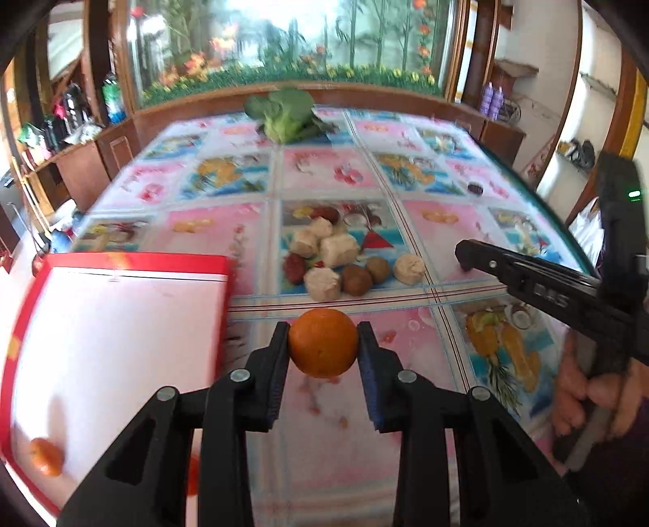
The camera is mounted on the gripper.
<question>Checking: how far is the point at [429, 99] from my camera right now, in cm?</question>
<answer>roughly 102.1 centimeters</answer>
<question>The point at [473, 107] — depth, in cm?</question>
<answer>roughly 108.2 centimeters</answer>
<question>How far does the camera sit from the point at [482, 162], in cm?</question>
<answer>roughly 41.6 centimeters</answer>
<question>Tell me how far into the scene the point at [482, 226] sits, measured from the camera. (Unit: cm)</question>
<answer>roughly 26.6 centimeters</answer>
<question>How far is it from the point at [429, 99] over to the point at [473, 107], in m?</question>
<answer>roughly 0.368 meters</answer>
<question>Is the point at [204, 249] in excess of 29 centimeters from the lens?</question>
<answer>no</answer>
